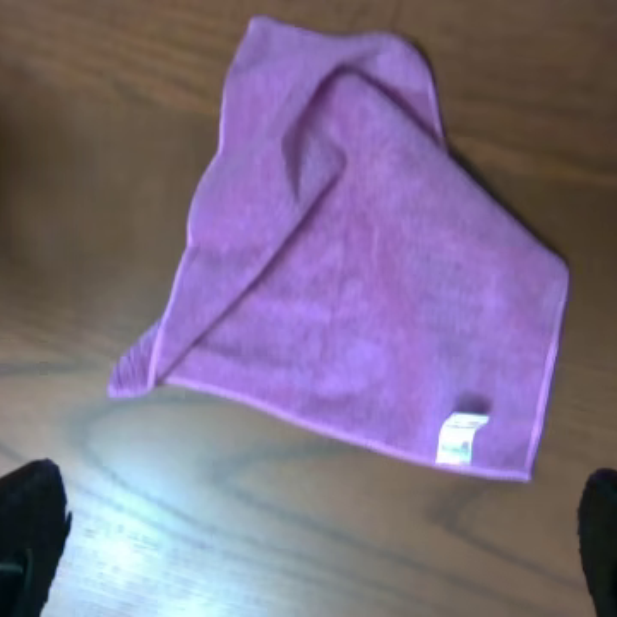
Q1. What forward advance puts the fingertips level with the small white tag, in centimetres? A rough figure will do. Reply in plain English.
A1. To be level with the small white tag, the gripper must still advance 20 cm.

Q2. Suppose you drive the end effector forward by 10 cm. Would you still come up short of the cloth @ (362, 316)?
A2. Yep.

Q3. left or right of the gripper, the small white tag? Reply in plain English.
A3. The lateral correction needed for the small white tag is to the right.

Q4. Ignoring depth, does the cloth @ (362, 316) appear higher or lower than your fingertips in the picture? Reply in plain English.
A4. In the picture, the cloth @ (362, 316) appears higher than the fingertips.

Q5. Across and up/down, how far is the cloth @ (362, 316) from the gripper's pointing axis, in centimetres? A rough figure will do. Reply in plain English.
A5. Aligning the claw with the cloth @ (362, 316) in the gripper's own frame takes 3 cm right and 8 cm down.

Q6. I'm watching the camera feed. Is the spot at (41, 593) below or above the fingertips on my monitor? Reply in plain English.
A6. The spot at (41, 593) appears below the fingertips in the camera image.

